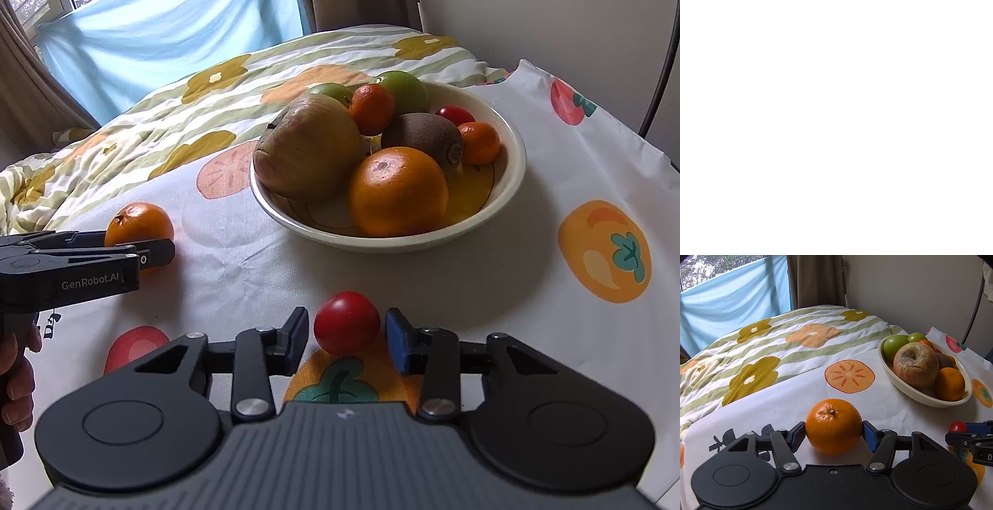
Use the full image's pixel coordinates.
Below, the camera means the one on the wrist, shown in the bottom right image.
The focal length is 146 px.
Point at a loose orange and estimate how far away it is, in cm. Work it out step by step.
Pixel: (830, 415)
Edge pixels: (805, 426), (862, 426)
Size in the image = 862 - 805 = 57 px
Real size ≈ 5.4 cm
Distance = focal length * real size / size in the image = 146 * 5.4 / 57 = 13.8 cm
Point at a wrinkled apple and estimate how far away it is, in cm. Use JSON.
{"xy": [915, 367], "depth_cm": 16.6}
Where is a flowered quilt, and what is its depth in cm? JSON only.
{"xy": [768, 357], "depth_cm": 60.3}
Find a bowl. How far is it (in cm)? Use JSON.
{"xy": [915, 392], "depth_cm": 17.1}
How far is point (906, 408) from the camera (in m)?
0.195
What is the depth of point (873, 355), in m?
0.284
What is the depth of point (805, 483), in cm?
5.1
